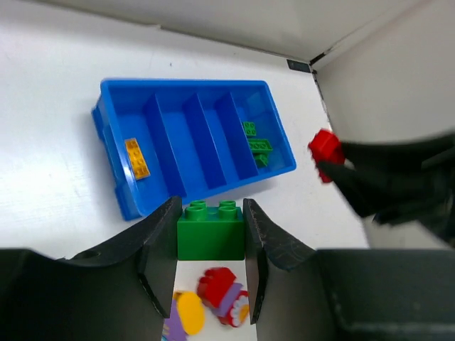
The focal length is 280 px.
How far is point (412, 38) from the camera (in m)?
0.74
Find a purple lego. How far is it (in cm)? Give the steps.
Position in the image: (229, 298)
Edges: (216, 314), (241, 284)
Apparent size = √((241 − 216)² + (314 − 284)²) = 39 px
Real size ≈ 6.4 cm
Distance from the camera = focal length × real size ÷ apparent size = 280 × 6.4 ÷ 39 = 45.9 cm
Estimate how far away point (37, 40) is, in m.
0.42
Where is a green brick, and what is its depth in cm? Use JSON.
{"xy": [210, 234], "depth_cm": 13.0}
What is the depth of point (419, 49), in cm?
72.9
